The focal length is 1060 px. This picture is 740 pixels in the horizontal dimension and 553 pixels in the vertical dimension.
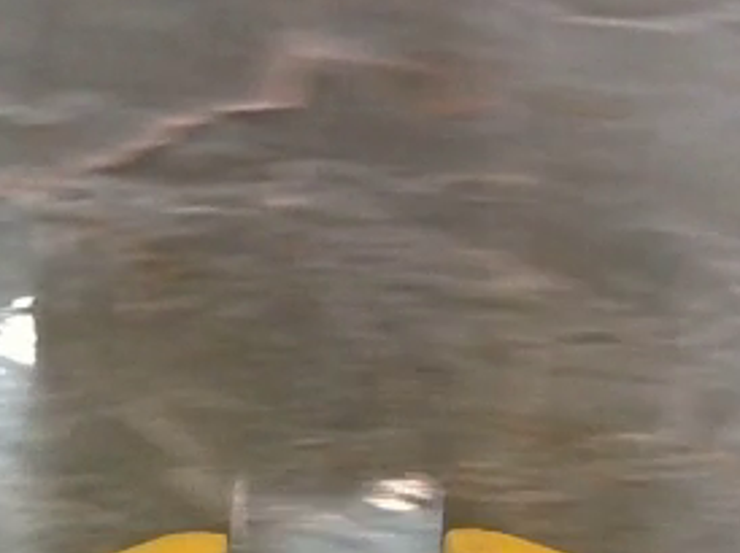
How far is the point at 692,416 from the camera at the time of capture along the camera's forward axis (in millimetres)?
89

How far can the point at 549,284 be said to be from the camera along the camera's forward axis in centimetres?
8.4

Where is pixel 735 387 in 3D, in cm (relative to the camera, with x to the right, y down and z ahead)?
(3.0, 0.9, 8.8)

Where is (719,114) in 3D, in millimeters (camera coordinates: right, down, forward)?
(26, -12, 79)

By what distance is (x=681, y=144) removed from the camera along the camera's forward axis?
0.080m

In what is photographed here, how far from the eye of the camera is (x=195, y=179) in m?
0.081

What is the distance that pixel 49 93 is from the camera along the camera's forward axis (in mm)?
78

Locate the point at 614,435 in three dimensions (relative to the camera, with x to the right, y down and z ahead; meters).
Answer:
(0.020, 0.013, 0.090)

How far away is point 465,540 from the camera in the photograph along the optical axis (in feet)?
0.292

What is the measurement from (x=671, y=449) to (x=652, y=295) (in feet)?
0.047

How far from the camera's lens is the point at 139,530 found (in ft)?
0.308

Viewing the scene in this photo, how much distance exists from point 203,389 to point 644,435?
0.121ft

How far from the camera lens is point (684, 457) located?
9.1 centimetres

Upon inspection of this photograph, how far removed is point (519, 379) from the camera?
8.8 centimetres
